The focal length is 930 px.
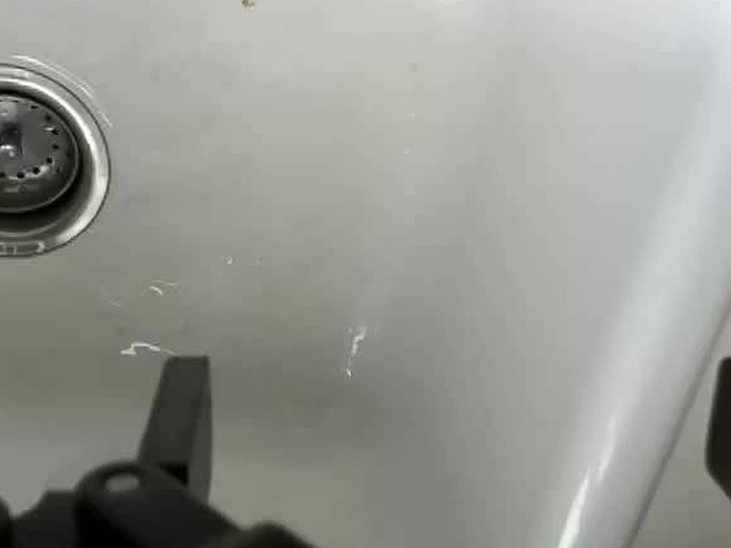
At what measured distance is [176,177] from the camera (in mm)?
538

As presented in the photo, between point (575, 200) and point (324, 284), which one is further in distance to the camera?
point (324, 284)

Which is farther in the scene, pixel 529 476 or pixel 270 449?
pixel 270 449

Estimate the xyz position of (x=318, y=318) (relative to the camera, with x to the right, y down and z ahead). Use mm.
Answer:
(-30, 28, 584)

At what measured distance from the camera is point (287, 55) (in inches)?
20.22

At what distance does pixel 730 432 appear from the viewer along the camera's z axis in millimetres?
158

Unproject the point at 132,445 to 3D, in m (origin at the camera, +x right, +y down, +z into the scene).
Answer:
(-0.142, 0.105, 0.558)

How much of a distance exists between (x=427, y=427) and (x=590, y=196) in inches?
7.02

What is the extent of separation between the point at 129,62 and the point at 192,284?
0.137 meters

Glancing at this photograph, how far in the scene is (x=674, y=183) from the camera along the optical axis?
0.435 metres

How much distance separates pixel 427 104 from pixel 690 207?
0.535ft

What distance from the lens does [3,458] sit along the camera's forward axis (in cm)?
53.7

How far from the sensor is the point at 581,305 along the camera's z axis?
47.4 centimetres

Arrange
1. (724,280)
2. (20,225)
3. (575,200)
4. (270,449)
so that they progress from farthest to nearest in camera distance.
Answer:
(270,449) > (20,225) > (575,200) > (724,280)

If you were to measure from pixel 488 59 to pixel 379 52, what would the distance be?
59 millimetres

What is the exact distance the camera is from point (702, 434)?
0.469 m

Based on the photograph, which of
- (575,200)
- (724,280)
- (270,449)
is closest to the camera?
(724,280)

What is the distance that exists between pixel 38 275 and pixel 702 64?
14.57 inches

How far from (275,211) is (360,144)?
65 millimetres

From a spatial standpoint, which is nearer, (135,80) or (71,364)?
(135,80)

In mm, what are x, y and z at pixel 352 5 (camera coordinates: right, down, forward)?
(-8, -145, 505)

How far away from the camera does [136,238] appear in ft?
1.789

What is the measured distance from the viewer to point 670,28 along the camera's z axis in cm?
42.9
